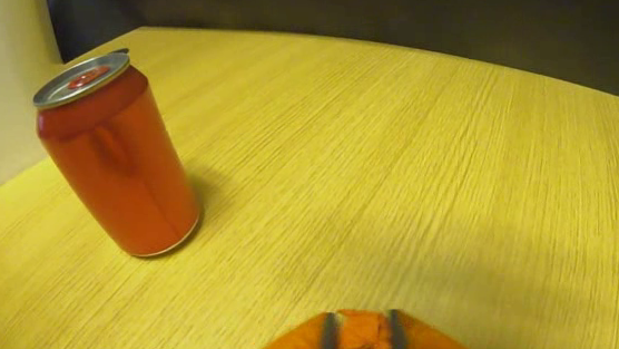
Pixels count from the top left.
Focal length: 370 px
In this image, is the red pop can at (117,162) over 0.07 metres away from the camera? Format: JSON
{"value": true}
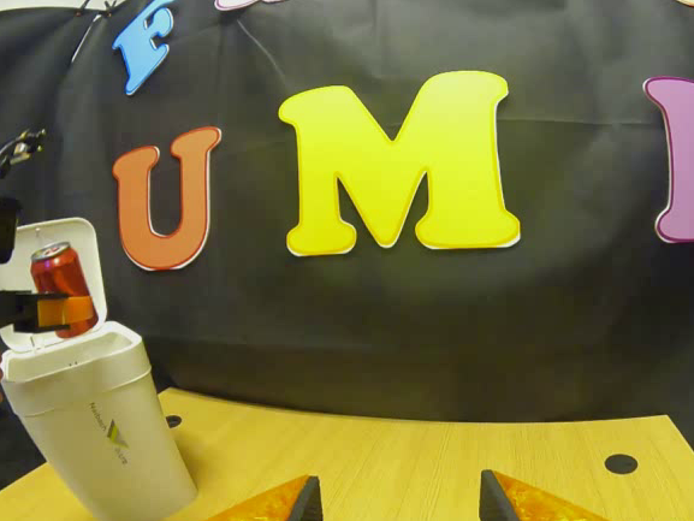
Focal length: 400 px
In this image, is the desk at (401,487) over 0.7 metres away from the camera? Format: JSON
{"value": false}
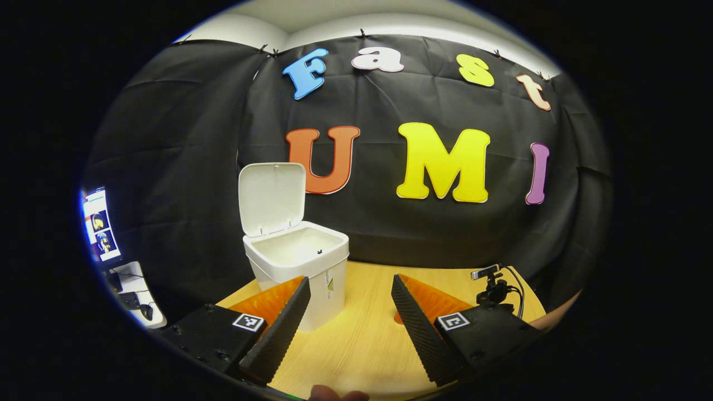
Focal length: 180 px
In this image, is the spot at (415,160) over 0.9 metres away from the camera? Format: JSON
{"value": false}
